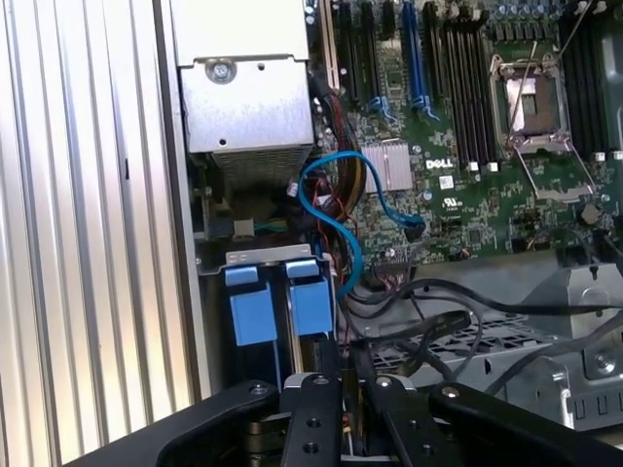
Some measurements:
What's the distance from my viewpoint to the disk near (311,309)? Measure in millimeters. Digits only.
202
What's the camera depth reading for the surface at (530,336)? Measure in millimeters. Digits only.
306
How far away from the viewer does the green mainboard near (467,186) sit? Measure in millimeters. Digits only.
365
